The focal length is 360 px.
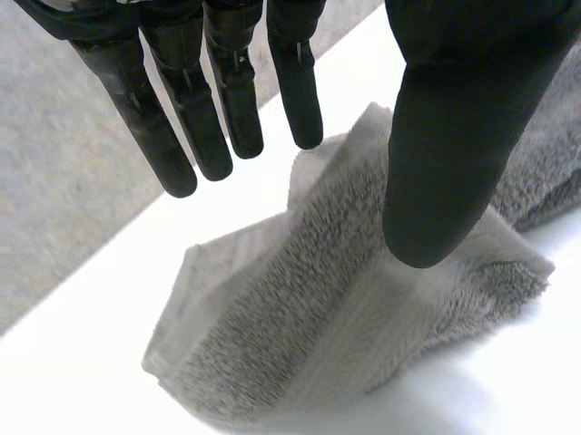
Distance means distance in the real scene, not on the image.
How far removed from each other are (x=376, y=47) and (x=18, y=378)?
789 mm

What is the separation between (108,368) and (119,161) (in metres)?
0.352

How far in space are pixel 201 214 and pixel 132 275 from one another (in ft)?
0.424

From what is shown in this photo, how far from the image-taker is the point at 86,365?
0.423 metres

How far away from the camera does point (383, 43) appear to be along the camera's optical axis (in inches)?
27.66

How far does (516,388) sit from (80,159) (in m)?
0.646

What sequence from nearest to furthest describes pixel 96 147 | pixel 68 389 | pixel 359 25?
pixel 68 389
pixel 96 147
pixel 359 25

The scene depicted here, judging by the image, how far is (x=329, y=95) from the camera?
62.6cm

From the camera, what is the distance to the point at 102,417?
0.365 meters

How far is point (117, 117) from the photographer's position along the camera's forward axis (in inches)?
23.54

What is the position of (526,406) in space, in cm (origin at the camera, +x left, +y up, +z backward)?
(-17.2, -13.6, -25.8)

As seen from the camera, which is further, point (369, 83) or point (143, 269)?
point (369, 83)

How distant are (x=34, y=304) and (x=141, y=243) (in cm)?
21.9

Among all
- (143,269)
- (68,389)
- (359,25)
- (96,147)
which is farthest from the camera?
(359,25)

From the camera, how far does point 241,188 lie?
0.547 metres

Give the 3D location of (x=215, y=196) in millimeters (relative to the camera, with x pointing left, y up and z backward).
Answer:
(118, 38, -557)

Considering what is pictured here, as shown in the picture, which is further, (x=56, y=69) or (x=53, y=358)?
(x=56, y=69)

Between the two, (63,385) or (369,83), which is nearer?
(63,385)

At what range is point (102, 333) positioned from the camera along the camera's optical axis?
0.453 m

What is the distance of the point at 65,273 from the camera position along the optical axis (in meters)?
0.602

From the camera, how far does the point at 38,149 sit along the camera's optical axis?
0.547 meters

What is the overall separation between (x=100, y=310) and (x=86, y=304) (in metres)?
0.036

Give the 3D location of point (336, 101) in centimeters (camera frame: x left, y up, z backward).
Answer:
(-7.6, 20.2, -60.4)
